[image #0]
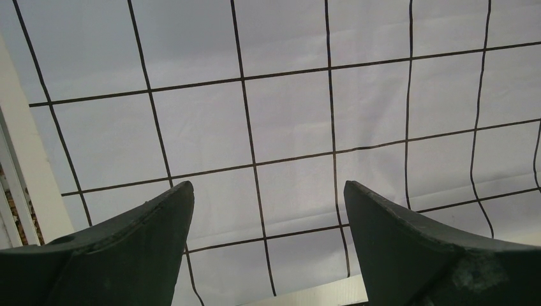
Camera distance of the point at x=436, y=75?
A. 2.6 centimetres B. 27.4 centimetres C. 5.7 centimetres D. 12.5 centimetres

B

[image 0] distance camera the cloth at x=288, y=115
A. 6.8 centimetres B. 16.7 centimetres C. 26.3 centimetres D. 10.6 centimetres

C

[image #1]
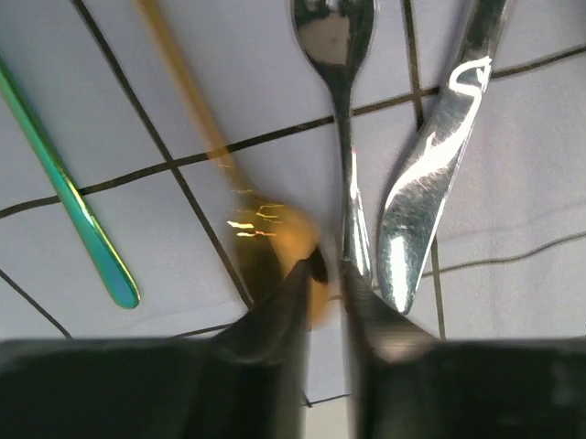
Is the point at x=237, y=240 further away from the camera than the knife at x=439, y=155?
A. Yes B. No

A

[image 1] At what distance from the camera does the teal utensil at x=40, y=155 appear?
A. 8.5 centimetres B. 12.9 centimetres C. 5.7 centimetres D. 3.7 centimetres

B

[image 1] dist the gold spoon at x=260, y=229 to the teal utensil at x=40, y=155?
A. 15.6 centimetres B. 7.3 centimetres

B

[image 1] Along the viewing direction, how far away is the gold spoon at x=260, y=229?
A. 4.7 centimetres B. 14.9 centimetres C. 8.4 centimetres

B

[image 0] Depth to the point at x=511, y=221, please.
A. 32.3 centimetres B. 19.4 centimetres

A

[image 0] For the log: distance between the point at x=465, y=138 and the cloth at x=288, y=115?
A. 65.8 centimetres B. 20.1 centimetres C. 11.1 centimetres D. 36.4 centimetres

B

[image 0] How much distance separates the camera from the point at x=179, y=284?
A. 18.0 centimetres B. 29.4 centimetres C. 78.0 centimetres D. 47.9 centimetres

B

